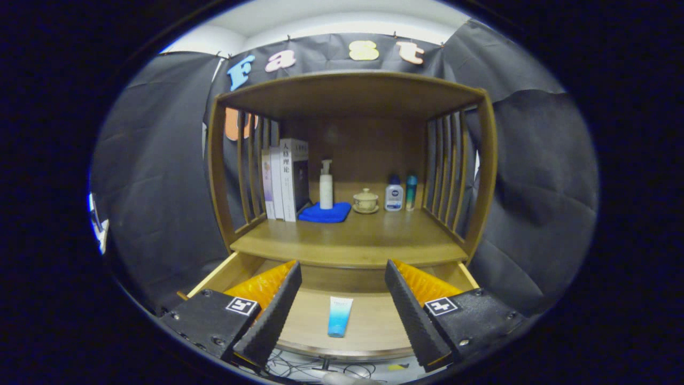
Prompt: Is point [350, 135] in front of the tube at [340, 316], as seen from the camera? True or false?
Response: False.

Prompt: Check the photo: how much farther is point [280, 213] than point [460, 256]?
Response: 21.2 cm.

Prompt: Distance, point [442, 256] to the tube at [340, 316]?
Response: 24.4 cm.

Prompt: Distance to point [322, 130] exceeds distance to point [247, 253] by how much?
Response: 25.5 cm.

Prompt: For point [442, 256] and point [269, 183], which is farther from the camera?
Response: Point [269, 183].

